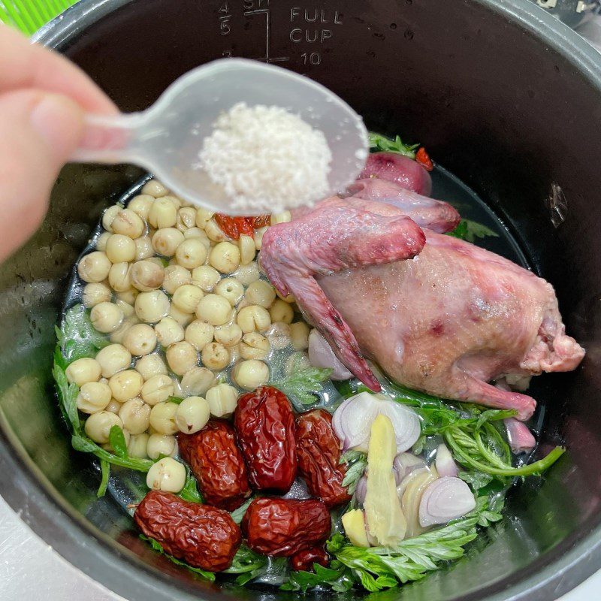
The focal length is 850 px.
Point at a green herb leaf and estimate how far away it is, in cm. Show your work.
Position in the image: (408, 556)
Edge pixels: (352, 571), (475, 535)
Size in the image = √((475 − 352)² + (571 − 535)²) = 128 px
Actual size ≈ 4.2 cm
Depth = focal length × actual size / size in the image = 850 × 4.2 / 128 = 27.9 cm
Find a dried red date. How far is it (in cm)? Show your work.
Position in the image: (267, 438)
Edge pixels: (259, 388), (276, 490)
Size in the image = √((276 − 259)² + (490 − 388)²) = 103 px
Actual size ≈ 3.6 cm
Depth = focal length × actual size / size in the image = 850 × 3.6 / 103 = 29.7 cm
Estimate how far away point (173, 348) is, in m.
0.316
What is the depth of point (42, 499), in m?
0.237
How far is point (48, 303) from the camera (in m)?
0.320
